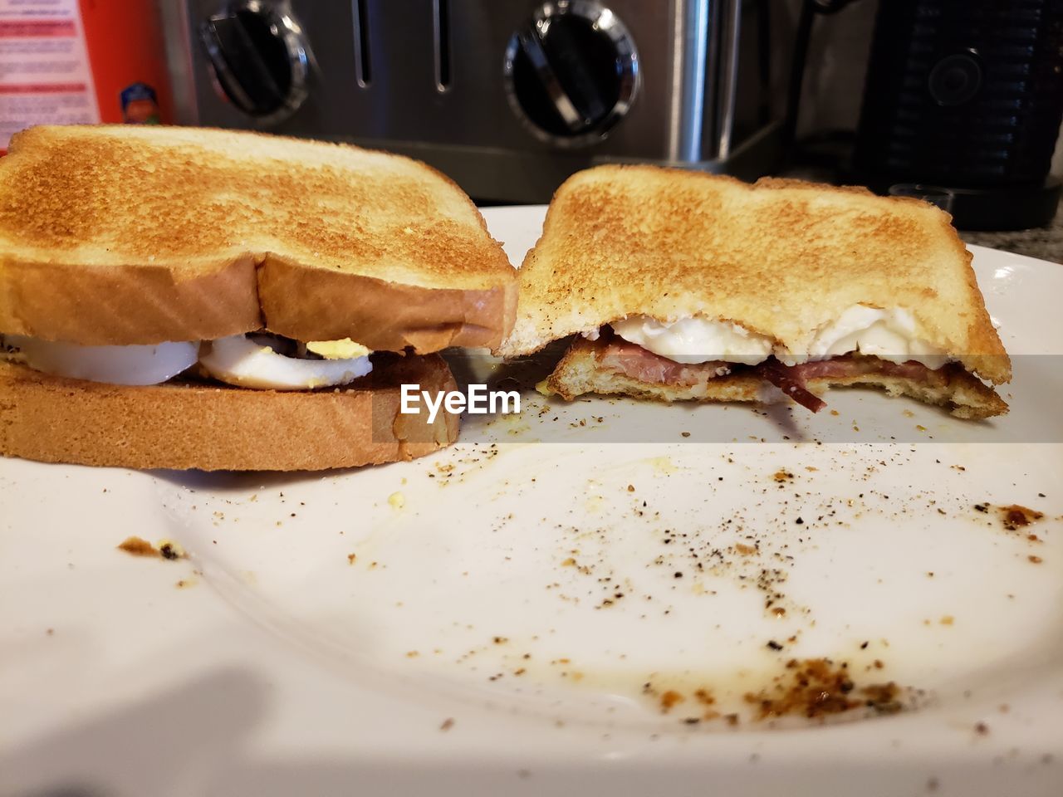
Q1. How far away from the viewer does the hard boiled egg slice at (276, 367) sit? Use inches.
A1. 8.8

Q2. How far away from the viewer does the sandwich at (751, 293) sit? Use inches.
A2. 10.1

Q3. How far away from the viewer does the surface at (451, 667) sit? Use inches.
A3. 7.3

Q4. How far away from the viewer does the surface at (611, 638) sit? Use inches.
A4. 7.6

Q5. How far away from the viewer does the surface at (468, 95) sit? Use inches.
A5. 13.4

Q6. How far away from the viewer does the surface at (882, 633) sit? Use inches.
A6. 7.5

